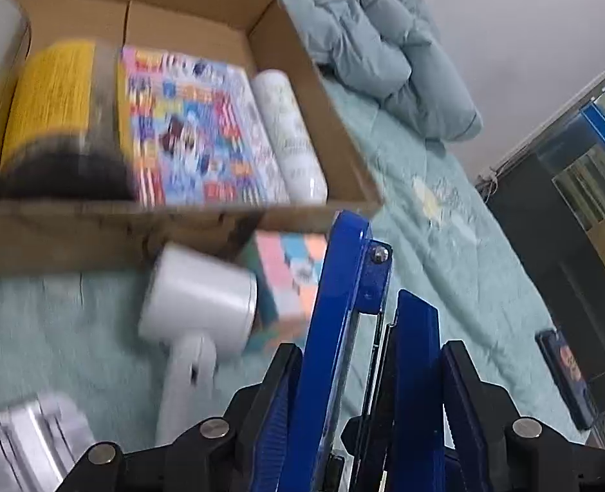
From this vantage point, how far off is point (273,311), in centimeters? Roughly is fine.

roughly 22 cm

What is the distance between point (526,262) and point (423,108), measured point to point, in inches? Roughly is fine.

roughly 85 in

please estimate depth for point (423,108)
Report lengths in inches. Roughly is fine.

roughly 24 in

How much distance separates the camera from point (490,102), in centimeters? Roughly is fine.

roughly 172 cm

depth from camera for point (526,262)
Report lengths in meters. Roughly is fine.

roughly 2.32 m

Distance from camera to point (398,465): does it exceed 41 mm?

yep

